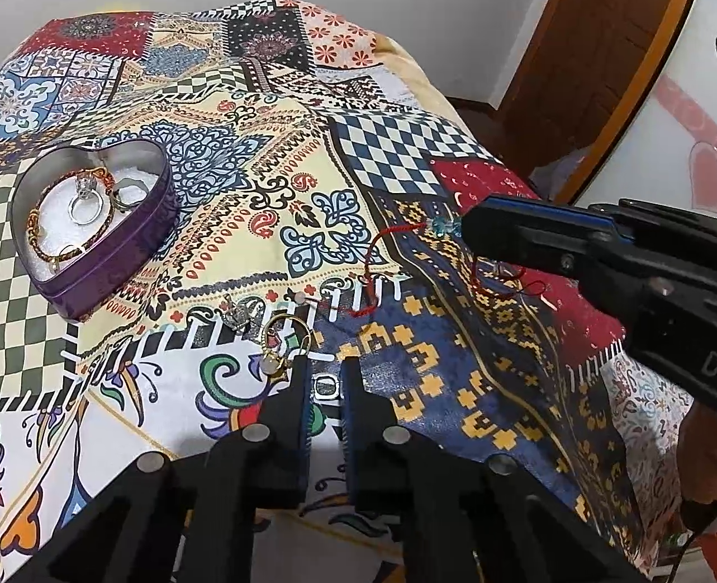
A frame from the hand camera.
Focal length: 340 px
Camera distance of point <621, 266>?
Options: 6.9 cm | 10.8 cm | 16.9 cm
6.9 cm
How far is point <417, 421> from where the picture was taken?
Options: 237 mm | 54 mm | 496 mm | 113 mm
113 mm
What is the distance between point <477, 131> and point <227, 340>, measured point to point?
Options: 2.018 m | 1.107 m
2.018 m
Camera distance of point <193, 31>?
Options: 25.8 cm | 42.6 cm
42.6 cm
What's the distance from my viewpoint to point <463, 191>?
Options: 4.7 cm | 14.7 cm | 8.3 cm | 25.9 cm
25.9 cm
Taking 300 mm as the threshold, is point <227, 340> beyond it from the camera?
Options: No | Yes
No
